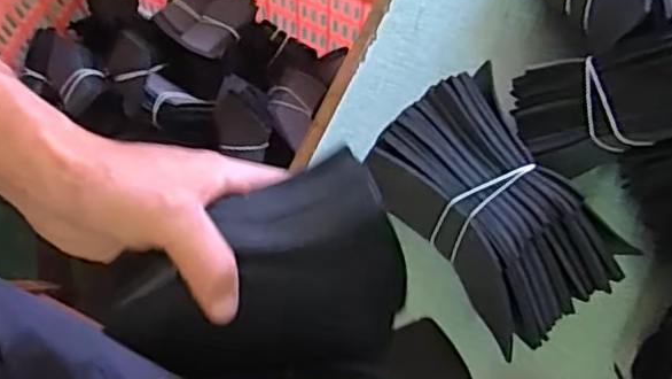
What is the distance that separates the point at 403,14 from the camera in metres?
0.50

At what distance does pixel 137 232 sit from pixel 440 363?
0.701ft

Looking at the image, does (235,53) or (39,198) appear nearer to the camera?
(39,198)

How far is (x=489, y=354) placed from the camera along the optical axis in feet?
1.42

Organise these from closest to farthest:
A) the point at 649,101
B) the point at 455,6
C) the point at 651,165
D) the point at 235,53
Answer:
1. the point at 649,101
2. the point at 651,165
3. the point at 455,6
4. the point at 235,53

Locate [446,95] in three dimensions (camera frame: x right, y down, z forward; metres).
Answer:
(0.061, -0.051, 0.400)

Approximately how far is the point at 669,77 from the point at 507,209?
4.15 inches

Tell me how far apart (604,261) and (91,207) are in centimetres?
27.2

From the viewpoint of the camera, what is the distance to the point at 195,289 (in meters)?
0.32

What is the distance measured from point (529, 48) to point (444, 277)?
0.17 meters

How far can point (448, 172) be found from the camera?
1.289 ft

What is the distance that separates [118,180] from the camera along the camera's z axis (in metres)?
0.32

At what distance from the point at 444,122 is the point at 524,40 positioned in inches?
5.34

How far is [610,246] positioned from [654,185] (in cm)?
6.3

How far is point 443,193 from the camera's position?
0.39 m

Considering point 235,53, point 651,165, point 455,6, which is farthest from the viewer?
point 235,53

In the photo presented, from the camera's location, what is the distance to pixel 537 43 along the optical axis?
49.3 centimetres

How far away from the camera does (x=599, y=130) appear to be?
39.9 centimetres

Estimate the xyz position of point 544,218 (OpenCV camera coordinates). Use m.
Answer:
(0.110, 0.016, 0.380)

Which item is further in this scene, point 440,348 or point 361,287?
point 440,348

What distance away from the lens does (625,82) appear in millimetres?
394

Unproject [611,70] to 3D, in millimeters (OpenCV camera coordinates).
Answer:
(152, -65, 402)

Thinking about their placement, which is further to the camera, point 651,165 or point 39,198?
point 651,165
